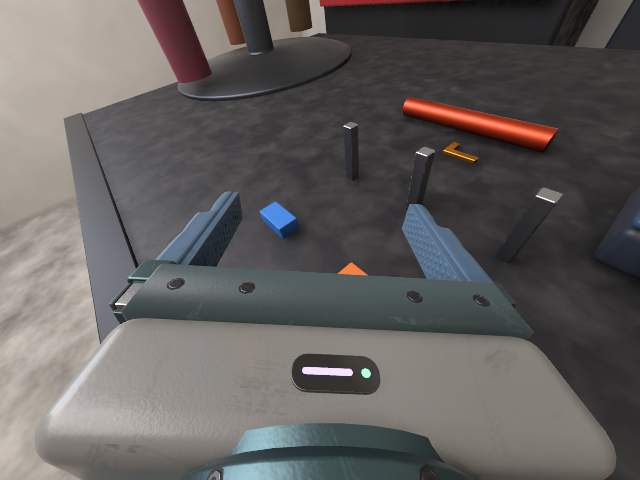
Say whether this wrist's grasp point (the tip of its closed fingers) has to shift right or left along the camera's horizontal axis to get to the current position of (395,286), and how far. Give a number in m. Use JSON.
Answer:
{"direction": "right", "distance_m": 0.021}

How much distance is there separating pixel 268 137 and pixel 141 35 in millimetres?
2214

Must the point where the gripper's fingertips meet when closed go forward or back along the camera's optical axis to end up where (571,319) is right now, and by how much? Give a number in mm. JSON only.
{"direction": "forward", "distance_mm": 60}

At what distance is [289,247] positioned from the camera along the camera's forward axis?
0.326m

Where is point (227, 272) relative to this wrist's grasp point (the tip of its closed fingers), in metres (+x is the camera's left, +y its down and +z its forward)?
(0.032, 0.030, -0.087)

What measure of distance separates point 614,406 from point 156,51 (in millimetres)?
2838

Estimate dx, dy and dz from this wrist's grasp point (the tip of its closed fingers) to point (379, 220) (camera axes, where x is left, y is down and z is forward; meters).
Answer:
(-0.081, -0.008, 0.174)

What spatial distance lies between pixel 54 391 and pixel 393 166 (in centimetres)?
161.8

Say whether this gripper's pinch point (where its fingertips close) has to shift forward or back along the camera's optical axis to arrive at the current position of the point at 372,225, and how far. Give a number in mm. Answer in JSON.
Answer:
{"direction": "forward", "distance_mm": 169}

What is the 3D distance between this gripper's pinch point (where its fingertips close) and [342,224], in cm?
18.1

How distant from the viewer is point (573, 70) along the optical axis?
0.563 meters

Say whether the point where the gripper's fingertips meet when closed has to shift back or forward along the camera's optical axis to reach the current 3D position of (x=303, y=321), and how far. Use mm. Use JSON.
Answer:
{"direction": "back", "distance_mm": 99}

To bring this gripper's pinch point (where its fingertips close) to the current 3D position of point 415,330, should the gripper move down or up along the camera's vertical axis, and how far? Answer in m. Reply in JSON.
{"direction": "down", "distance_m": 0.044}

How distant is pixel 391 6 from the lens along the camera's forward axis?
4.374ft

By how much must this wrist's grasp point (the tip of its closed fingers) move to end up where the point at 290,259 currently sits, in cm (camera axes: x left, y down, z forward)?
(4.1, 4.5, 15.0)

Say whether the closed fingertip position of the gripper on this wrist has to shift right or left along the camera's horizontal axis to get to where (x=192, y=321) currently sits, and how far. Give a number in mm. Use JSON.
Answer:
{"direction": "left", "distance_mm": 35}

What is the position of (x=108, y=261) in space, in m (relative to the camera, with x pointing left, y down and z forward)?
(0.308, 0.031, 0.349)

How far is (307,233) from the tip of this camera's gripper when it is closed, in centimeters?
17.8

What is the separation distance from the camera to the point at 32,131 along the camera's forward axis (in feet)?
5.674

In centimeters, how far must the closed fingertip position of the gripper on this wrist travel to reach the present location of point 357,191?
23.6
